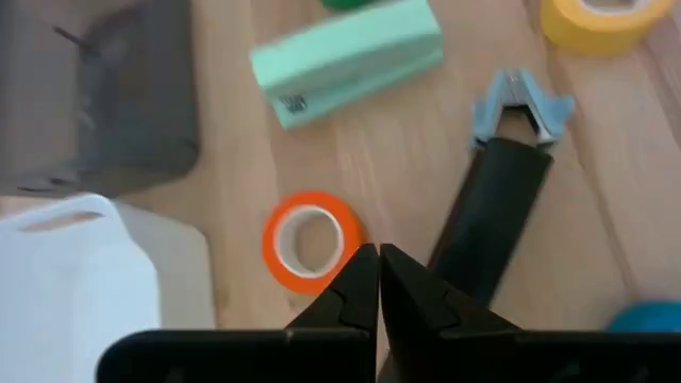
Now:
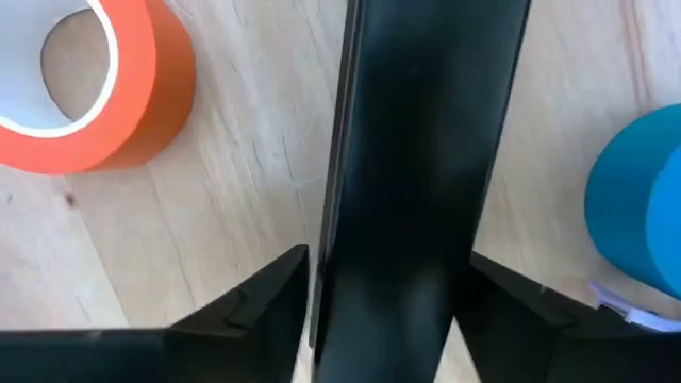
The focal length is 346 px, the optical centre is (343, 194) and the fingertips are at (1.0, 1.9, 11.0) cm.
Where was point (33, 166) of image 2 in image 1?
[287, 285]
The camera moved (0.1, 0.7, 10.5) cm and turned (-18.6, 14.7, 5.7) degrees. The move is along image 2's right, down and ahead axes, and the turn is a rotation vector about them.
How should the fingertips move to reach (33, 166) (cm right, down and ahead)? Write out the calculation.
Same point in image 1: (287, 285)
Lens distortion: small
Without the rotation = (287, 285) rotated by (18.6, -14.7, -5.7) degrees = (197, 183)
Shift in x = 197 − 33 = 164 px
Pixels from centre = 197 − 343 = -146 px
Depth = (focal length × move right − pixels from centre × move ahead) / shift = (346 × 0.1 − (-146) × 10.5) / 164 = (34.6 − (-1533)) / 164 = 1567.6 / 164 = 9.6 cm
Right of the camera = (x − centre x) × depth / focal length = (33 − 343) × 9.6 / 346 = -8.6 cm
Down from the camera = (y − centre y) × depth / focal length = (166 − 194) × 9.6 / 346 = -0.8 cm
Offset = (right, down, depth) − fingertips = (-8.6, -0.8, 9.6) − (1.0, 1.9, 11.0) = (-9.6, -2.7, -1.4) cm
Between the fingers? no
